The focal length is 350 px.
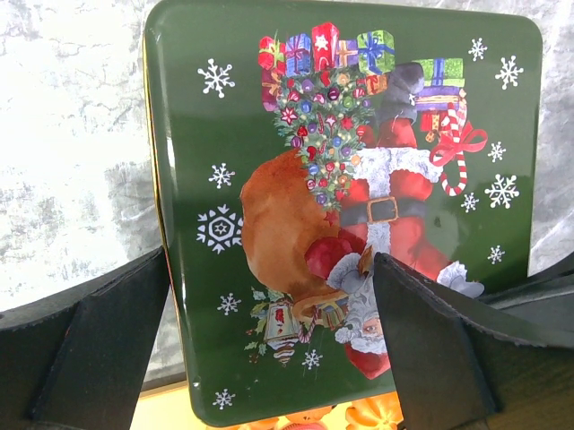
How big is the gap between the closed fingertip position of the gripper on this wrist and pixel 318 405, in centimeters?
7.1

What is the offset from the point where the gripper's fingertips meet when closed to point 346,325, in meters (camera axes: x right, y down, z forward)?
(0.032, 0.029, 0.002)

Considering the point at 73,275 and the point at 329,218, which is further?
the point at 73,275

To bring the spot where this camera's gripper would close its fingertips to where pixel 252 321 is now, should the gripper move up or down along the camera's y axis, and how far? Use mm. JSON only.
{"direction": "down", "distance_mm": 24}

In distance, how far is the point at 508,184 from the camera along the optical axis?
0.523ft

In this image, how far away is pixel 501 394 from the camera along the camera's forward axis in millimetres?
62

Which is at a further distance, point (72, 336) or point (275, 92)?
point (275, 92)

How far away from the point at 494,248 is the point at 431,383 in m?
0.10

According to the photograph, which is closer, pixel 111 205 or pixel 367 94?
pixel 367 94

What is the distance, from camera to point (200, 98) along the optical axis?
11.8 cm

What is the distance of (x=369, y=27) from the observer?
0.13m

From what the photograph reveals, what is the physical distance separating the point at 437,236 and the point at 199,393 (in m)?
0.12

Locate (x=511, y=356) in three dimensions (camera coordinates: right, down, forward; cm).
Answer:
(3.8, 2.4, 5.8)

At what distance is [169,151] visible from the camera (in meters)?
0.12

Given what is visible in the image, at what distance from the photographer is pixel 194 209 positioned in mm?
126

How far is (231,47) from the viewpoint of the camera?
0.12m

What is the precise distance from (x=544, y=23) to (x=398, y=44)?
0.17 meters

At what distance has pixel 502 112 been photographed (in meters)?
0.15

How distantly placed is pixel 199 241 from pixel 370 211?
0.07 m

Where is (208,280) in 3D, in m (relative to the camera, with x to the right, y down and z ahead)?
(-0.029, 0.024, 0.132)

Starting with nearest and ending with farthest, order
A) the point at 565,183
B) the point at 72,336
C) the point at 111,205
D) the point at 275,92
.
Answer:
the point at 72,336 < the point at 275,92 < the point at 111,205 < the point at 565,183

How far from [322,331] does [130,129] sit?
0.13 meters

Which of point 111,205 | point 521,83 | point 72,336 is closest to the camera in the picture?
point 72,336

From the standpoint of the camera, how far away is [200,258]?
0.426ft

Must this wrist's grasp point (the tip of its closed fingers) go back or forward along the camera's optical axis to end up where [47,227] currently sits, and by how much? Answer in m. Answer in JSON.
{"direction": "forward", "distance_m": 0.019}

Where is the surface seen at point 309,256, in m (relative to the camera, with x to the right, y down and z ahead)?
(0.010, 0.016, 0.141)

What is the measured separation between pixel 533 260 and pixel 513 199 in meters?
0.14
